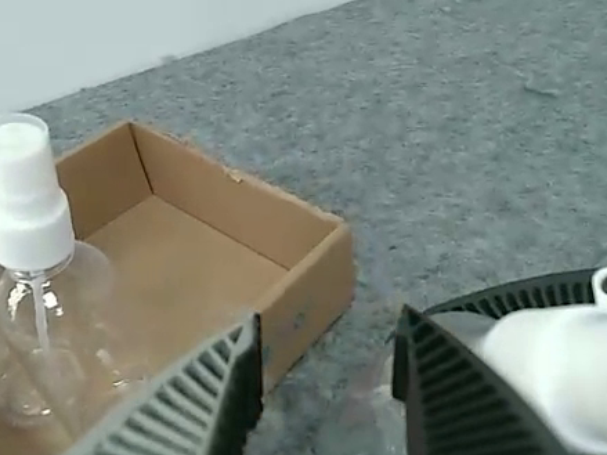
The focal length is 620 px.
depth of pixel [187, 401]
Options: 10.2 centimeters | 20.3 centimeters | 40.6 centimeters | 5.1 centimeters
10.2 centimeters
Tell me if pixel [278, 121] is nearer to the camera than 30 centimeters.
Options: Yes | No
No
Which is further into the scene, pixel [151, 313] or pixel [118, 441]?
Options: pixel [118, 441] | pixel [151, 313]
pixel [151, 313]
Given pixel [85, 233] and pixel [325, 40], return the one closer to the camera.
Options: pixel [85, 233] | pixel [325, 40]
pixel [85, 233]
